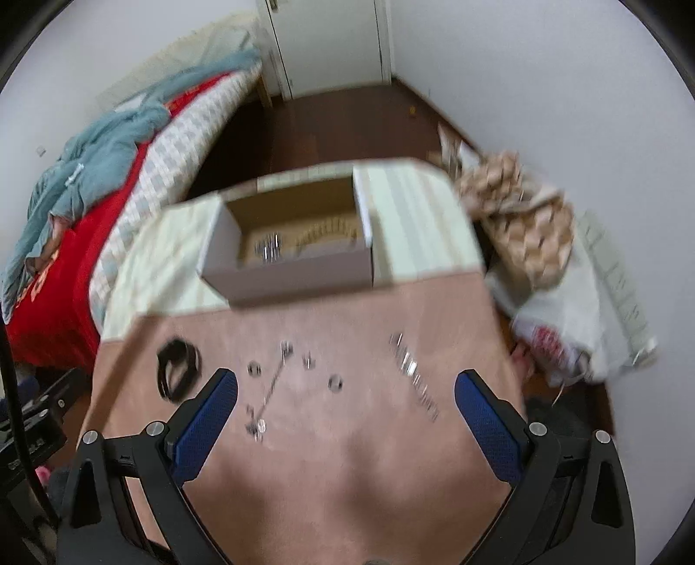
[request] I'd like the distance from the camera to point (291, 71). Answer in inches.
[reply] 60.8 inches.
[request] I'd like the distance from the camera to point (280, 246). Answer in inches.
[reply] 13.3 inches.
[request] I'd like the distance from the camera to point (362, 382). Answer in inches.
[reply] 9.6 inches.
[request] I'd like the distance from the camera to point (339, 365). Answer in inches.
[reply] 10.1 inches.
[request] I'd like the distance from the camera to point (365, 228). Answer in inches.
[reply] 9.6 inches.
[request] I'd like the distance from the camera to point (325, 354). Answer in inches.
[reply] 10.3 inches.
